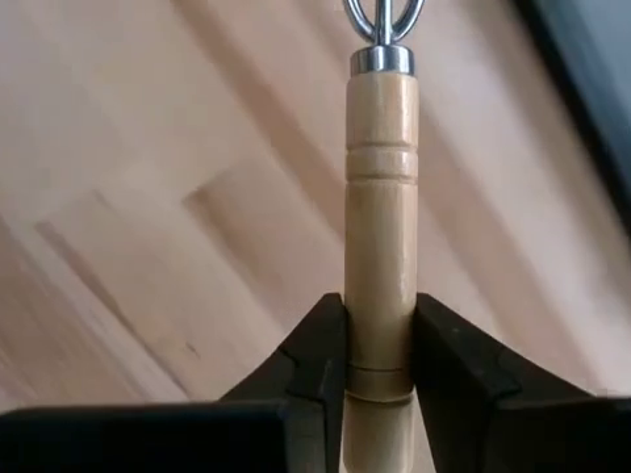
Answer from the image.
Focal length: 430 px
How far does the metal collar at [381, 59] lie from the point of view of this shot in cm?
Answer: Depth: 8.4 cm.
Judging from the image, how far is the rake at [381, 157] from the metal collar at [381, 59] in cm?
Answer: ~1.9 cm
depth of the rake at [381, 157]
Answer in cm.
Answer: Around 8.5 cm.
